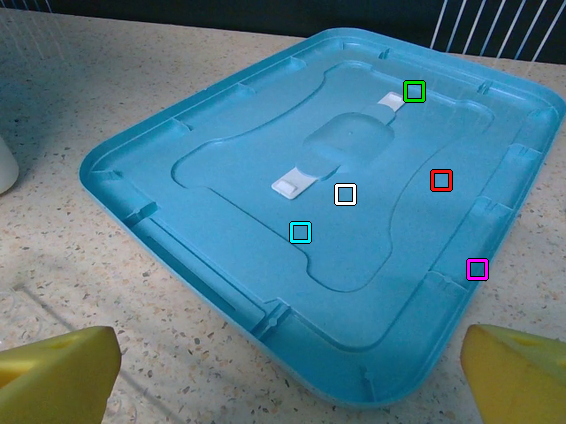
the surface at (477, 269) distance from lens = 19cm.
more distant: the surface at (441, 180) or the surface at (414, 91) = The surface at (414, 91).
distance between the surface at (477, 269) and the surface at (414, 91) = 19cm.
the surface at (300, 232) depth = 21cm.
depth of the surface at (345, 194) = 23cm.
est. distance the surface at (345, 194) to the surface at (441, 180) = 7cm.
